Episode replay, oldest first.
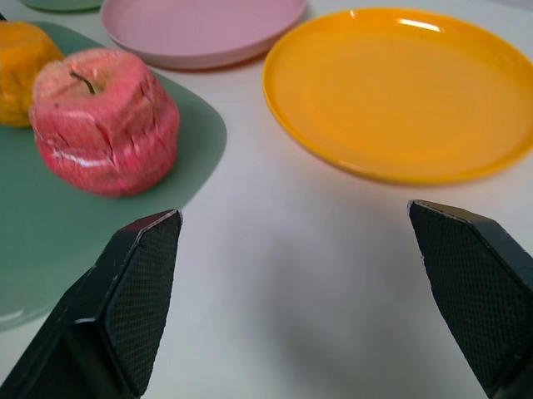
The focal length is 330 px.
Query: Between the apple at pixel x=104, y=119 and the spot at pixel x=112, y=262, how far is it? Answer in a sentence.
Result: A string stretched from the spot at pixel x=112, y=262 to the apple at pixel x=104, y=119 would measure 11.5 centimeters.
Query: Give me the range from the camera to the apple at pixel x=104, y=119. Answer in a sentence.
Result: The apple at pixel x=104, y=119 is at a depth of 15.8 centimeters.
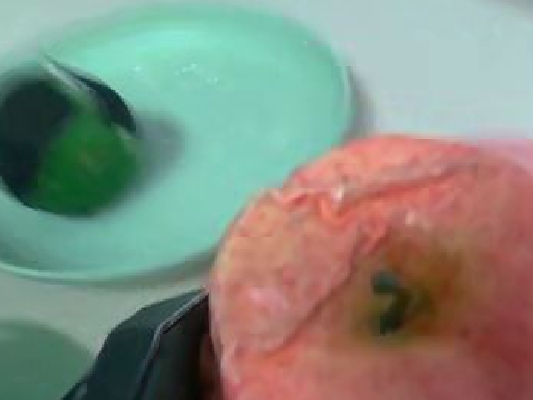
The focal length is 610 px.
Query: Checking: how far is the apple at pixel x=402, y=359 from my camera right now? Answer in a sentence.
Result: The camera is separated from the apple at pixel x=402, y=359 by 6.9 centimeters.
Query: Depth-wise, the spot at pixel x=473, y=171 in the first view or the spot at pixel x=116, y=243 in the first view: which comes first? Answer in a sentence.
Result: The spot at pixel x=473, y=171 in the first view and the spot at pixel x=116, y=243 in the first view differ in depth, and the closer of them is the spot at pixel x=116, y=243 in the first view.
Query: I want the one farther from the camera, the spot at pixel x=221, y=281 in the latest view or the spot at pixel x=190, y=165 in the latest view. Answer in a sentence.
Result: Between the spot at pixel x=221, y=281 in the latest view and the spot at pixel x=190, y=165 in the latest view, the more distant from the lens is the spot at pixel x=190, y=165 in the latest view.
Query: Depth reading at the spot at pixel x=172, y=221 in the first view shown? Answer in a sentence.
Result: The photo places the spot at pixel x=172, y=221 in the first view shown at a depth of 9.3 centimeters.
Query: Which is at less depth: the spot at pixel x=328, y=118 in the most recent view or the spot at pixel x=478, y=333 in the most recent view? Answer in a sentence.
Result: The nearer to the camera, of the spot at pixel x=328, y=118 in the most recent view and the spot at pixel x=478, y=333 in the most recent view, is the spot at pixel x=478, y=333 in the most recent view.
